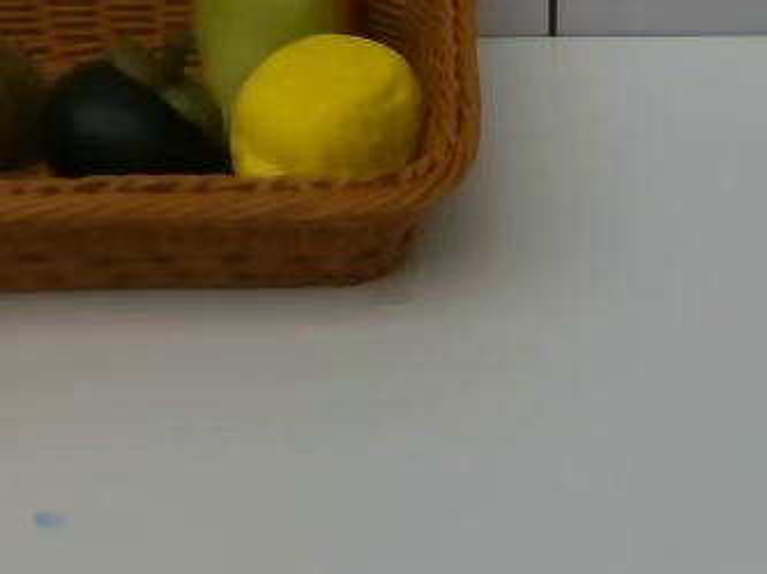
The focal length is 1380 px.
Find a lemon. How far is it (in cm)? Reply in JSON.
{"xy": [330, 107], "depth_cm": 50.7}
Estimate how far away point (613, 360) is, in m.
0.52
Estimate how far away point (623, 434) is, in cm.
49.7
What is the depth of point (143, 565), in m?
0.45
